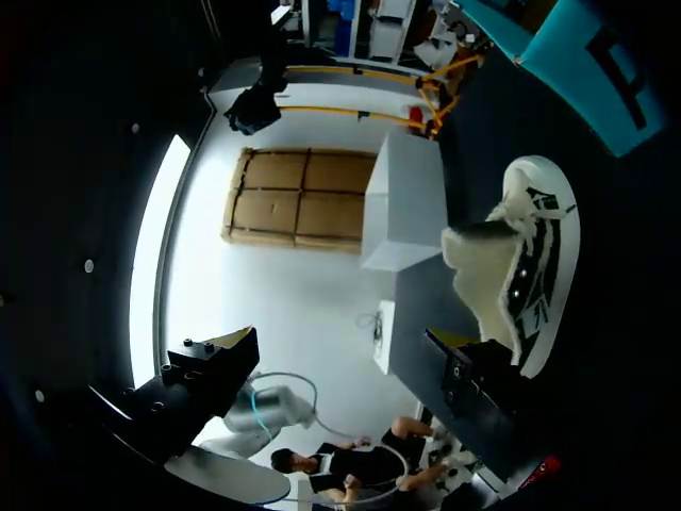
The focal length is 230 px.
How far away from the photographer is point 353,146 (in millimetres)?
1816

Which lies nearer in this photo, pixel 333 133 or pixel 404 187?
pixel 404 187

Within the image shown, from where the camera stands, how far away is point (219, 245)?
1.654 meters

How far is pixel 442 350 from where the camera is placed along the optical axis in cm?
8.4

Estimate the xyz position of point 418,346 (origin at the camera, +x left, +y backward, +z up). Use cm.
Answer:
(-19.4, -51.7, -23.8)

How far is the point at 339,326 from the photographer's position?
62.92 inches

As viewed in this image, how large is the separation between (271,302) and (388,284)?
0.883 m

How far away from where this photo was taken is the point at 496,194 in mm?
285

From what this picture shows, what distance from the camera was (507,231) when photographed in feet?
0.538

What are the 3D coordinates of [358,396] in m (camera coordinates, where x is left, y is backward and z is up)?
(-0.122, -1.523, -1.136)

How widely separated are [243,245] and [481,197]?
168.2cm

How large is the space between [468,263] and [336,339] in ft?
4.996

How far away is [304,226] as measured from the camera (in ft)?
5.137

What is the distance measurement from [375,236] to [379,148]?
1325 millimetres

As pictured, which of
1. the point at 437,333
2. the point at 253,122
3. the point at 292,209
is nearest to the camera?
the point at 437,333

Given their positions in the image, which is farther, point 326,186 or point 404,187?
point 326,186

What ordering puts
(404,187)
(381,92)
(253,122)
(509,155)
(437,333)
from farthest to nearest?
(381,92)
(253,122)
(404,187)
(509,155)
(437,333)

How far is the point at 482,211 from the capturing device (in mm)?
324

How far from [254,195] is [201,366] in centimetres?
173.9

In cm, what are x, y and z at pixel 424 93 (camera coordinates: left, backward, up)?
(-71.6, -151.9, 140.6)

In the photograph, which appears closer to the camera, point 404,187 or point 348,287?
point 404,187

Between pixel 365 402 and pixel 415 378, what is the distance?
1.350 meters

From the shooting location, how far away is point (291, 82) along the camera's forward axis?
166.3cm
